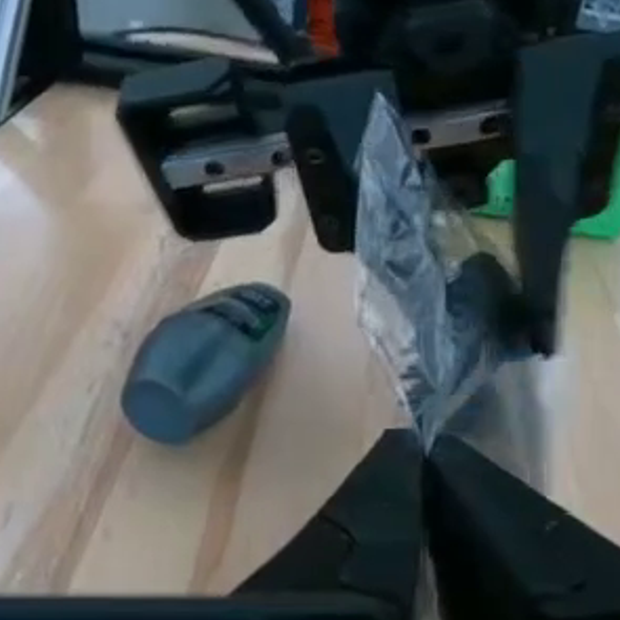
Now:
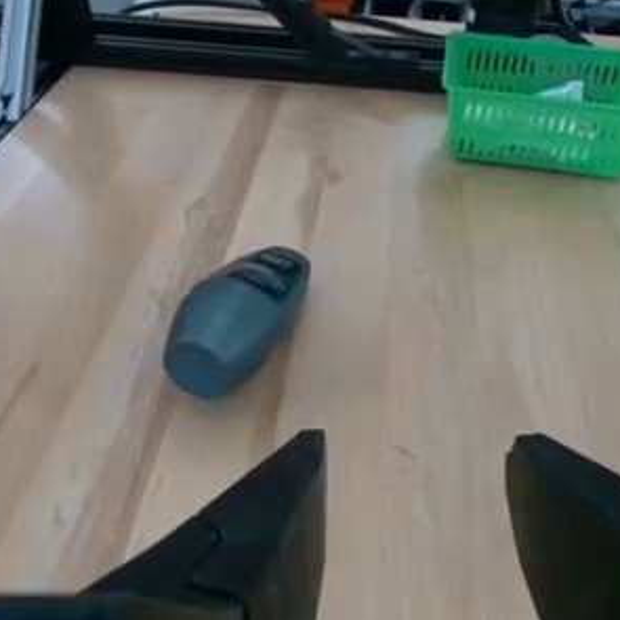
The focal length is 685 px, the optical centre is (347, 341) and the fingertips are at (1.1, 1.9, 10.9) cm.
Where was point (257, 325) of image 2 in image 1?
[229, 366]
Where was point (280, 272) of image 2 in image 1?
[258, 310]
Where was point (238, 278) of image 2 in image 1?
[213, 314]
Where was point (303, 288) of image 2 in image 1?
[281, 330]
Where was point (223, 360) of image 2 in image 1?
[188, 402]
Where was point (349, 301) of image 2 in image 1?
[330, 347]
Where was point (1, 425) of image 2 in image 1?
out of view
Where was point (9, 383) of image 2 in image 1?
out of view
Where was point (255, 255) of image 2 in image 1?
[233, 290]
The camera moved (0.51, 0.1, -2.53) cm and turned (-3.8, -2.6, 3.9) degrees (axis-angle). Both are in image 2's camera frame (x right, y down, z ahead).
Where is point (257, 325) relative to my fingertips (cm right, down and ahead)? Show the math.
In image 1: (229, 366)
Lens distortion: small
With the camera's turn undone = (229, 366) rotated by (3.8, 2.6, -3.9) degrees = (261, 327)
Shift in x = 261 − 257 = 4 px, too small to triangulate
Depth by eye ≈ 28.6 cm
Right of the camera = (x − centre x) × depth / focal length = (257 − 347) × 28.6 / 685 = -3.8 cm
Down from the camera = (y − centre y) × depth / focal length = (325 − 341) × 28.6 / 685 = -0.7 cm
Offset = (right, down, depth) − fingertips = (-3.8, -0.7, 28.6) − (1.1, 1.9, 10.9) = (-4.9, -2.6, 17.7) cm
Between the fingers? no
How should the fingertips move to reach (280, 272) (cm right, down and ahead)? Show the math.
In image 1: (258, 310)
Lens distortion: small
With the camera's turn undone = (258, 310) rotated by (3.8, 2.6, -3.9) degrees = (286, 270)
Shift in x = 286 − 280 = 6 px, too small to triangulate
Depth by eye ≈ 32.3 cm
Right of the camera = (x − centre x) × depth / focal length = (280 − 347) × 32.3 / 685 = -3.2 cm
Down from the camera = (y − centre y) × depth / focal length = (272 − 341) × 32.3 / 685 = -3.3 cm
Offset = (right, down, depth) − fingertips = (-3.2, -3.3, 32.3) − (1.1, 1.9, 10.9) = (-4.3, -5.2, 21.4) cm
Between the fingers? no
